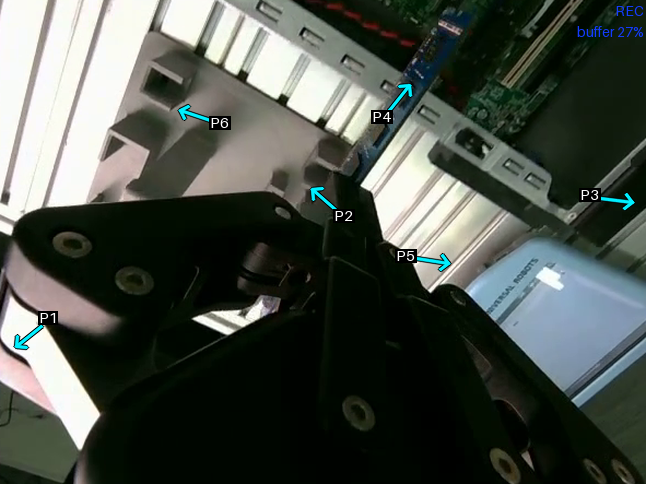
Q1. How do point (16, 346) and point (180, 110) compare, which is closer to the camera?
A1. Point (16, 346)

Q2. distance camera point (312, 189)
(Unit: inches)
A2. Around 14.7 in

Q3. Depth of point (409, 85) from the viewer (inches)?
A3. Around 6.1 in

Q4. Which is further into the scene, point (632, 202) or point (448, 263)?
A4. Point (448, 263)

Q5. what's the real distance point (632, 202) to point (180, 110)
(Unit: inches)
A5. Around 13.4 in

